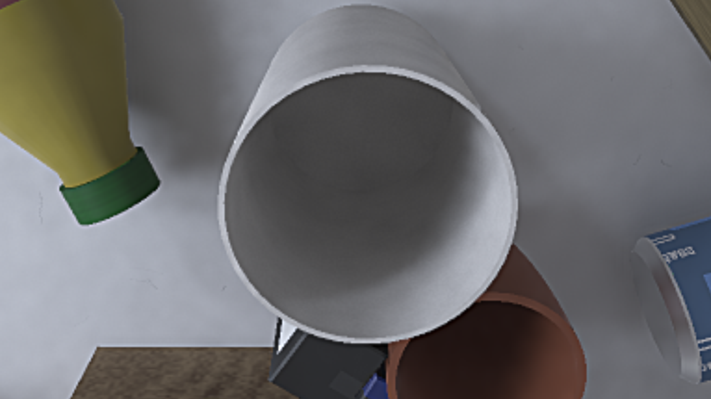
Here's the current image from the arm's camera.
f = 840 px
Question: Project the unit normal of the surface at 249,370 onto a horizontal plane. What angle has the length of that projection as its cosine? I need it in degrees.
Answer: 0 deg

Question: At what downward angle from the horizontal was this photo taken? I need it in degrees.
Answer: 69 deg

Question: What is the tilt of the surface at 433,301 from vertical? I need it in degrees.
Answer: 1 deg

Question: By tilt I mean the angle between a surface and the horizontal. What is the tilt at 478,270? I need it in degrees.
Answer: 89 deg

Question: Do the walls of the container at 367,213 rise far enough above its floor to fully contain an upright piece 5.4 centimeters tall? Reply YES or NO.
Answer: YES

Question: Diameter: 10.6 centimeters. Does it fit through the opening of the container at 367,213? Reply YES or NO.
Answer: NO

